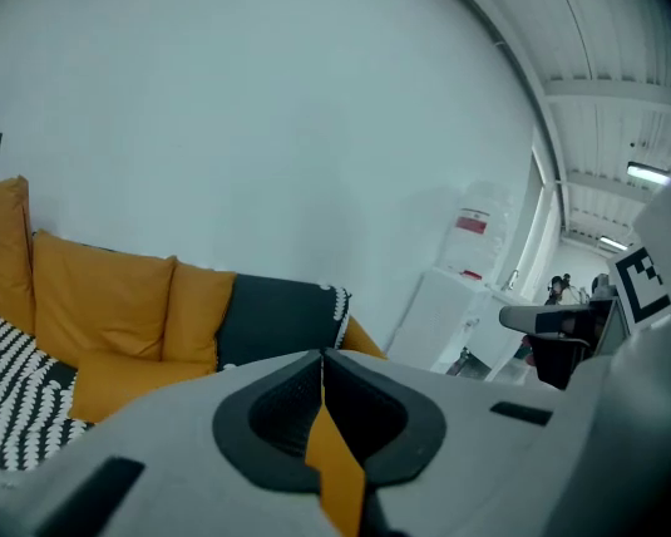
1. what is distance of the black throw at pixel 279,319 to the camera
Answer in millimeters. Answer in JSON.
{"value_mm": 628}
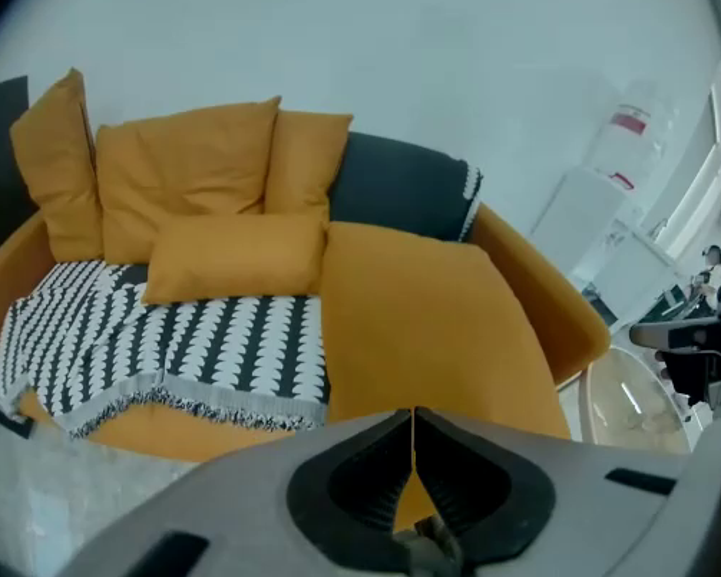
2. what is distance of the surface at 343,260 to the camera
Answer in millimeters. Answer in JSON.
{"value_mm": 362}
